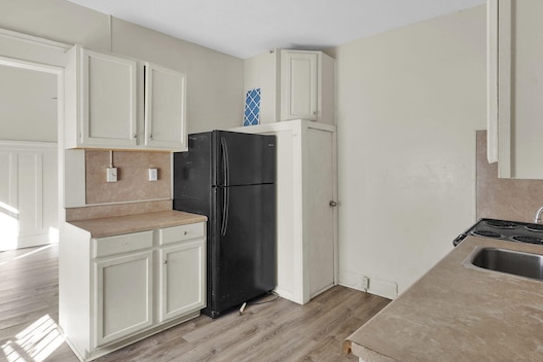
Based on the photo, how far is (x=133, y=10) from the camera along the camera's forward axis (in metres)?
2.59

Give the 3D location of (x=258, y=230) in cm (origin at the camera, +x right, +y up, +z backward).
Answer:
(-12, -48, -299)

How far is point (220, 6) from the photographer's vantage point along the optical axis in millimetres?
2515

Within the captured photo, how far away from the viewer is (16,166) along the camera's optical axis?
519cm

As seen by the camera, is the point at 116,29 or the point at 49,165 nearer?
the point at 116,29

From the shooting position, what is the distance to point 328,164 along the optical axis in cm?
324

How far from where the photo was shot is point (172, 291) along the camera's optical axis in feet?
8.19

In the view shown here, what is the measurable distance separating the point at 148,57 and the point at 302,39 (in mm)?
1522

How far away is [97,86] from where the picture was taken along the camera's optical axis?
2.32 m

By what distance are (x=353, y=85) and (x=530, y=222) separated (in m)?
1.97

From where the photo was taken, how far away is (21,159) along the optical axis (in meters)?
5.23

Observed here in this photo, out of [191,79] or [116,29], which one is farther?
[191,79]

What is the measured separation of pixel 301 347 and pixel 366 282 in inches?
45.7

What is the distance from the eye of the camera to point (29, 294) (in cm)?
332

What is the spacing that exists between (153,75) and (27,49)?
83 centimetres

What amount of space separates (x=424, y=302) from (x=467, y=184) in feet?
6.33

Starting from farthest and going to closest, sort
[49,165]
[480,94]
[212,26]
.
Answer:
[49,165] → [212,26] → [480,94]

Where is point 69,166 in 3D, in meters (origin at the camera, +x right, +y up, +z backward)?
(-1.55, 0.12, -2.46)

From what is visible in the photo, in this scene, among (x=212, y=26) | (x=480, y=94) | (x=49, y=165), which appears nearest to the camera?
(x=480, y=94)

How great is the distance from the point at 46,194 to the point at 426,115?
19.6 ft

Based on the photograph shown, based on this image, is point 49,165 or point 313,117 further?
point 49,165

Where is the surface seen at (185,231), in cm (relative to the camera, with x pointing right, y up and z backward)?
(-70, -41, -256)

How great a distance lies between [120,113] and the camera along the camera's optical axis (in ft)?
7.96
